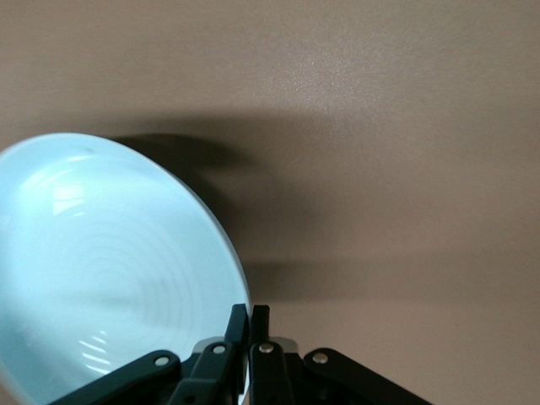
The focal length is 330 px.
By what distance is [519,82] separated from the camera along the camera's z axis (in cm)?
16.7

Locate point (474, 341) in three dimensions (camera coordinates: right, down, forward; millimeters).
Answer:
(130, 88, 208)

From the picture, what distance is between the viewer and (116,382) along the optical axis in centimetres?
9.8

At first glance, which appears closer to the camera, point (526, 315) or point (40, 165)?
point (40, 165)

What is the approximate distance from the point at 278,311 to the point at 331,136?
11.2 centimetres

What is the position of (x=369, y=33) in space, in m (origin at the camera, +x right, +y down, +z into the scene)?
(0.049, -0.086, 0.163)

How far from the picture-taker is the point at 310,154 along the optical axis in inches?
7.07

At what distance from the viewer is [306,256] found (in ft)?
0.641

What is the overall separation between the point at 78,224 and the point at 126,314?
60 mm

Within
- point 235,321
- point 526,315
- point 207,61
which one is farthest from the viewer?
point 526,315

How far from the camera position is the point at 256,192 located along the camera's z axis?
0.186 metres

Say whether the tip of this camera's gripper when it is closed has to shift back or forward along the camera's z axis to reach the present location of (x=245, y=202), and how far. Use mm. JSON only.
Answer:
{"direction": "forward", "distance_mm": 24}

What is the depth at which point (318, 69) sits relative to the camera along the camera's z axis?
0.168 meters

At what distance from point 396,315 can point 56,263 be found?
0.693 ft

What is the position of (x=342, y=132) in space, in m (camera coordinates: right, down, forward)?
(0.038, -0.038, 0.176)

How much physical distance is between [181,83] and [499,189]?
184mm

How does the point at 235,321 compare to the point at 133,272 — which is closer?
the point at 235,321

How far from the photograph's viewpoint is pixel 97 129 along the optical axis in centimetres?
17.8

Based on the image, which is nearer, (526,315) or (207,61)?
(207,61)

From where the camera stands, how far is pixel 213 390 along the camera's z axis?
8.9cm

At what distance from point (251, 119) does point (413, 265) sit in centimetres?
12.7

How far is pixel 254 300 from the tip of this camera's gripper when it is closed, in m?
0.040

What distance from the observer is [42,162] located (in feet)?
0.556

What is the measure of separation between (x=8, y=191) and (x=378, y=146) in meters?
0.203

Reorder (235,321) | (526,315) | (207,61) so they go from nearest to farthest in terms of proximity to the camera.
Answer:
(235,321), (207,61), (526,315)

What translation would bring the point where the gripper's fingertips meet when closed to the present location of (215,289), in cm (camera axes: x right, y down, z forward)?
(-1.9, -1.5, 0.8)

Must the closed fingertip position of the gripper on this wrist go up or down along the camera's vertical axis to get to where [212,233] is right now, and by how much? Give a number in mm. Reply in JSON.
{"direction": "up", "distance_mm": 45}
